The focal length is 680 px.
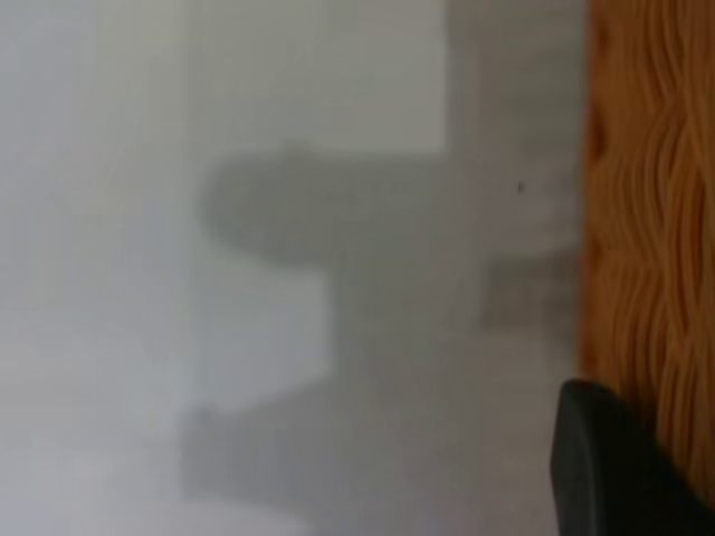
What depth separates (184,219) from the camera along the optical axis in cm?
20.4

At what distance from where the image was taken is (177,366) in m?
0.205

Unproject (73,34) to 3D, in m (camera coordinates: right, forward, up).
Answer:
(-0.086, 0.203, 0.071)

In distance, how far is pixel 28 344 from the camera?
0.204 meters

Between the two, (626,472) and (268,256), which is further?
(268,256)

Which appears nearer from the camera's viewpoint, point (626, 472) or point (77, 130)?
point (626, 472)

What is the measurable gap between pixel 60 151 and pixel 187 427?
0.295ft

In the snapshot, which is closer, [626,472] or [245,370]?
[626,472]

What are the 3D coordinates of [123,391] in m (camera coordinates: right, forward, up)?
(-0.072, 0.205, -0.034)

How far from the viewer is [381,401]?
0.677 ft

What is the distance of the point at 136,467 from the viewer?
8.10 inches

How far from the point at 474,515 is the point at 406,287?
72 millimetres

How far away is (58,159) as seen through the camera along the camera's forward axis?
8.00 inches

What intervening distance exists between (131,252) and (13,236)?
1.35 inches

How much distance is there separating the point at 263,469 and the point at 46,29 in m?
0.145

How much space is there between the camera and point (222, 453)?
0.676 ft

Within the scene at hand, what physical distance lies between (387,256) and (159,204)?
6.9 centimetres

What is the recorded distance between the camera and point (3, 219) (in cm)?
20.3

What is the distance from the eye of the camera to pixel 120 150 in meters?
0.204

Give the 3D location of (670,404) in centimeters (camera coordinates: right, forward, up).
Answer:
(5.0, 11.3, -2.1)
